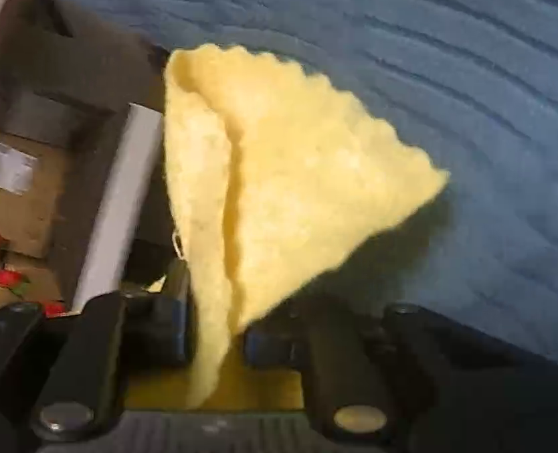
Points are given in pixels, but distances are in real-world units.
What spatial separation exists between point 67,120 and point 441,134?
840 millimetres

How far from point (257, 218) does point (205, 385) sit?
0.035m

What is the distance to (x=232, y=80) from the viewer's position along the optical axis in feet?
0.383

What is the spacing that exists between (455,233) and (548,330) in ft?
0.139

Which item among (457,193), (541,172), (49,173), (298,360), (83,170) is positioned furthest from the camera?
(49,173)

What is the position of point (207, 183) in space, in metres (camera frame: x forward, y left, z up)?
(0.107, 0.015, 0.009)

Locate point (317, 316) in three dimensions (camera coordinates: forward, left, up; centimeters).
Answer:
(9.2, -0.7, -1.7)

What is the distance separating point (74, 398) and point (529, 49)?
0.383 feet

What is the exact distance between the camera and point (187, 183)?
109 mm

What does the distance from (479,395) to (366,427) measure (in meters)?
0.017

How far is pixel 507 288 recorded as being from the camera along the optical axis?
0.125 metres

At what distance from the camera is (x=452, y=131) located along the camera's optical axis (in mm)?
138

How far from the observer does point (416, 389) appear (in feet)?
0.237

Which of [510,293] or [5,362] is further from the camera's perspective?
[510,293]

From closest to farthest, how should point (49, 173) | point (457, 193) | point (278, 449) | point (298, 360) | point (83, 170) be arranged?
point (278, 449) → point (298, 360) → point (457, 193) → point (83, 170) → point (49, 173)

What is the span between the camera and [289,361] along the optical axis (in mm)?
91

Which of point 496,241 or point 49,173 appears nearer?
point 496,241

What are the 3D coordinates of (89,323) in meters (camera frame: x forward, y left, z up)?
(0.080, 0.032, -0.017)

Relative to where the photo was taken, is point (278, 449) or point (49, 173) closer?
point (278, 449)

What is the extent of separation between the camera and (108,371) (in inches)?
2.61

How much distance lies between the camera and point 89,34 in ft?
2.519

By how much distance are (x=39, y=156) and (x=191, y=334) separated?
2.891 feet

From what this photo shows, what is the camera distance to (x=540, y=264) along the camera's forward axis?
0.116 metres
